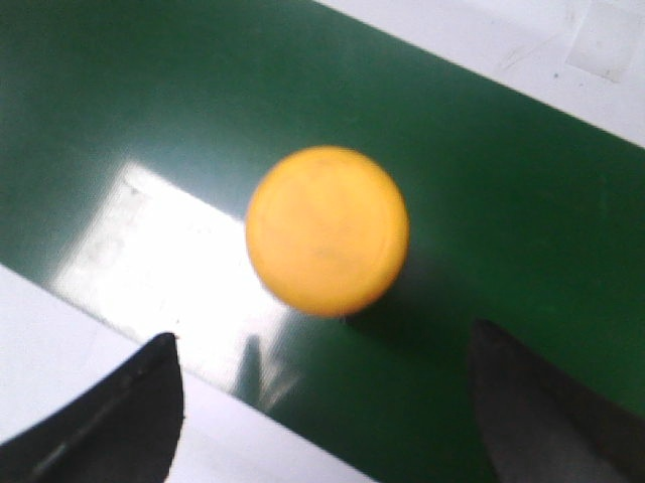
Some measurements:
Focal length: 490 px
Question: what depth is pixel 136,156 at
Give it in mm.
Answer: 194 mm.

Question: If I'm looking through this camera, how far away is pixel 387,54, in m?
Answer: 0.194 m.

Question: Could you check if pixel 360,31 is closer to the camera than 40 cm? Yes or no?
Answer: Yes.

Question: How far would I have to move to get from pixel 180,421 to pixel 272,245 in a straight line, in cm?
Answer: 4.7 cm.

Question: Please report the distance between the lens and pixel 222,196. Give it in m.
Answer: 0.189 m.

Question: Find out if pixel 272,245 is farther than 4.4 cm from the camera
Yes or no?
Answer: Yes.

